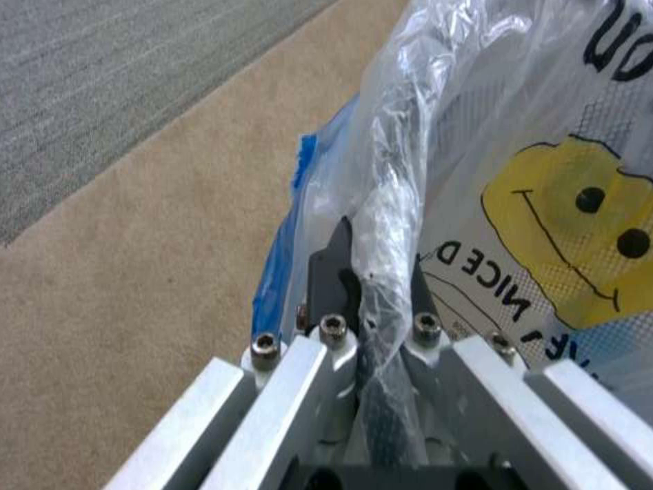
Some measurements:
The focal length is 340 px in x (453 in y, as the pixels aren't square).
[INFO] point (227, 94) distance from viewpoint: 726 mm
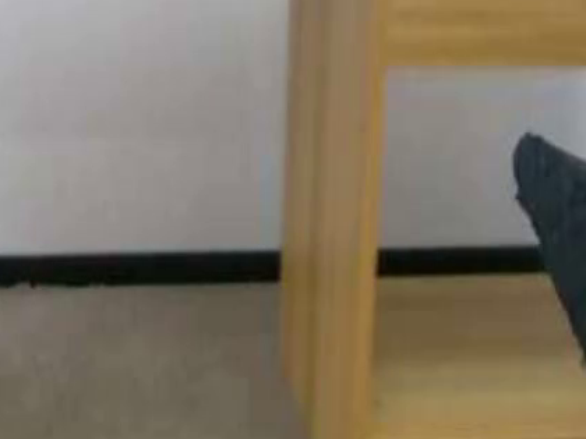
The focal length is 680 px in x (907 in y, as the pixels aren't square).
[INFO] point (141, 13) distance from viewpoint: 1113 mm
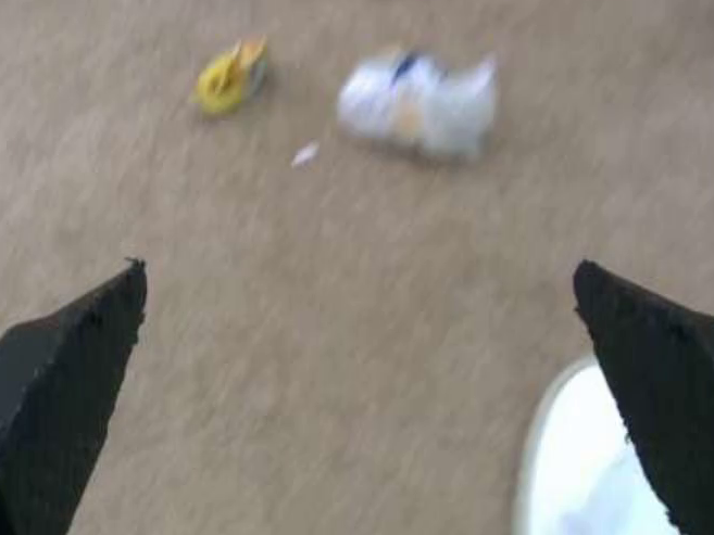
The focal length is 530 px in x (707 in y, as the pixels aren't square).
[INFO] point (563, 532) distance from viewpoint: 320 mm
